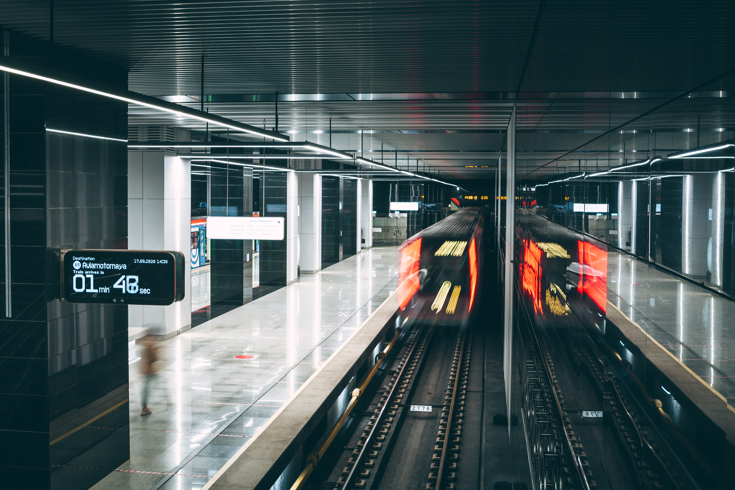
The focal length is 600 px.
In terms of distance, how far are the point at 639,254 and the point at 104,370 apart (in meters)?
7.16

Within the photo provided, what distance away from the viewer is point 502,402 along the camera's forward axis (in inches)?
498

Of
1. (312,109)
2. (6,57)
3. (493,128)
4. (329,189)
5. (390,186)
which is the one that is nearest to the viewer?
(6,57)

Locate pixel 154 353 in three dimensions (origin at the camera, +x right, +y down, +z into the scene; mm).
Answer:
(-4395, 2244, 12392)

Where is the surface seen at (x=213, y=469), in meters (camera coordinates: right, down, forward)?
(-1.96, 2.85, 7.67)

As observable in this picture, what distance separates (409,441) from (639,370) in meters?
9.44

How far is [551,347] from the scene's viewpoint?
180 inches

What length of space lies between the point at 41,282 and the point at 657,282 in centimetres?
670

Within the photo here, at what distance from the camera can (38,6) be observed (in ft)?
17.1

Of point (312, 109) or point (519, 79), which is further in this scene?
point (312, 109)

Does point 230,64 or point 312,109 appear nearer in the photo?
point 230,64

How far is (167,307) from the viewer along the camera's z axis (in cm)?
1499

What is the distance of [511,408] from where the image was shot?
33.3 feet

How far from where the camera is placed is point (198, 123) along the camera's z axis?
14103 millimetres

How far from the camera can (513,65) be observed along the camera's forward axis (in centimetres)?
725

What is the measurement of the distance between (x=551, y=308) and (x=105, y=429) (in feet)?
19.0

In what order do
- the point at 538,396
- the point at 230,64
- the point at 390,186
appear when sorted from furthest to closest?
1. the point at 390,186
2. the point at 230,64
3. the point at 538,396

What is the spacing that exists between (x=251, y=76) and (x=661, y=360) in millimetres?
7359

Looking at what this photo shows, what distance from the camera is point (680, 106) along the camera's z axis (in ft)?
5.33

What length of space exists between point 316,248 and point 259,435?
19456 millimetres

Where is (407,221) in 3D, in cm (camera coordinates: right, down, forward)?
(301, -182, 4588)

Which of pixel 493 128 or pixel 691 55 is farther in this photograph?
pixel 493 128

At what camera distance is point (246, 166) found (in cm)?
2077
